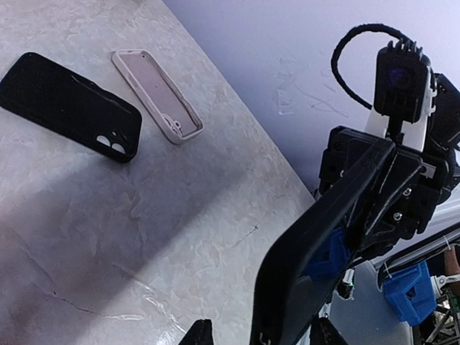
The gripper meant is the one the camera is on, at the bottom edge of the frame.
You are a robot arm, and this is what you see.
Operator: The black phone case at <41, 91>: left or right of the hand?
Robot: left
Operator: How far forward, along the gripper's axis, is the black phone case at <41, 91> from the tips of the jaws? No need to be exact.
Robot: about 155 mm
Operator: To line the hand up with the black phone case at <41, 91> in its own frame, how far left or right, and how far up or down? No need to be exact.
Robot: 196 mm left / 80 mm up
